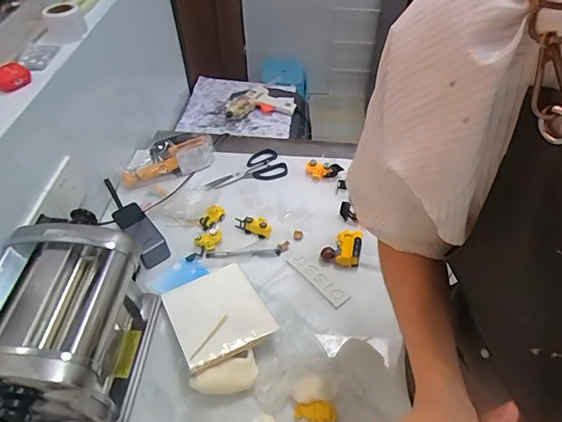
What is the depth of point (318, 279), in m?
0.746
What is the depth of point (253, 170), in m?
0.923
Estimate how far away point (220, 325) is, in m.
0.682
